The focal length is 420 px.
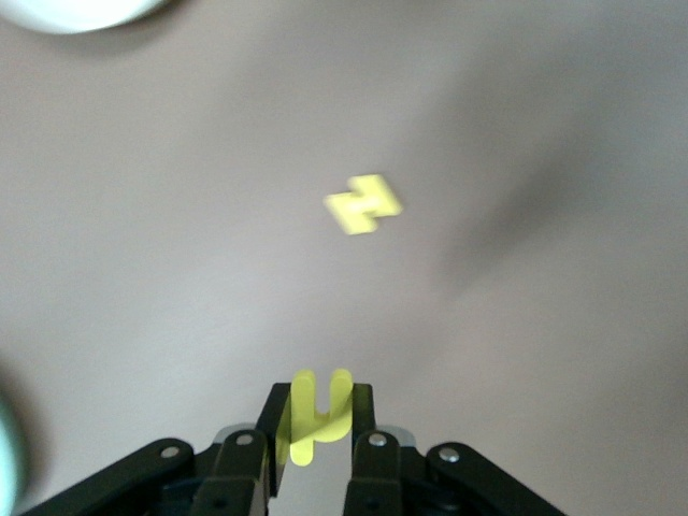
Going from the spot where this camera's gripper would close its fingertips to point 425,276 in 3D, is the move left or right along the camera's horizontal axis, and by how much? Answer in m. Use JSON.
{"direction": "right", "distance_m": 0.064}

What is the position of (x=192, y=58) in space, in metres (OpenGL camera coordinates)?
(-0.109, 0.144, -0.293)

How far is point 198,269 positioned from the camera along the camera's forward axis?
1.046ft

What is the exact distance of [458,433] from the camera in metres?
0.302

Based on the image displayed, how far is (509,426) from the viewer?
0.964 feet

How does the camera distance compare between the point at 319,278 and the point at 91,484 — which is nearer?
the point at 91,484

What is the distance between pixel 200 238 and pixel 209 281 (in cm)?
3.3

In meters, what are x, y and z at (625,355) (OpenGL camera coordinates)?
(0.182, -0.061, -0.271)

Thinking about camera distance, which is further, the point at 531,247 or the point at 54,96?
the point at 54,96

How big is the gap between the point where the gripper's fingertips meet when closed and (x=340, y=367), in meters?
0.147

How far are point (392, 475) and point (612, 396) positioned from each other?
247 millimetres

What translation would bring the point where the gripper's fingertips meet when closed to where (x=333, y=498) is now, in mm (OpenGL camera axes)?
(-1, -126, -166)

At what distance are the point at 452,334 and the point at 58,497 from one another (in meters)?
0.242

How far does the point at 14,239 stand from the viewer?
34.6cm

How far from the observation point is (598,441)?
0.931 feet

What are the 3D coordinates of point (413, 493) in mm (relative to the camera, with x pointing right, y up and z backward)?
(17, -60, -107)

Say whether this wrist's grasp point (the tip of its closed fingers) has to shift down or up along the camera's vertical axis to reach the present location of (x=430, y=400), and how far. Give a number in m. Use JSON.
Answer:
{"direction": "down", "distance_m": 0.038}

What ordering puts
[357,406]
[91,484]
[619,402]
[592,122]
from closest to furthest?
[91,484] → [357,406] → [592,122] → [619,402]

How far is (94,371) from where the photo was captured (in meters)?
0.353

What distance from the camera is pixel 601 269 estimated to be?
26.6cm

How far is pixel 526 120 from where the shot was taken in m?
0.260

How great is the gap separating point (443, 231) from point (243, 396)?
0.658 ft

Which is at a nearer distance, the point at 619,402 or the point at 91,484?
the point at 91,484

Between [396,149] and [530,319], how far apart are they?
145 millimetres

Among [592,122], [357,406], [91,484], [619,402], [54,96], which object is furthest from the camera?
[54,96]

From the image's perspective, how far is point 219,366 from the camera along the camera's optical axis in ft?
1.081

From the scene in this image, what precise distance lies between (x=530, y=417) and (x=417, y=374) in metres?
0.083
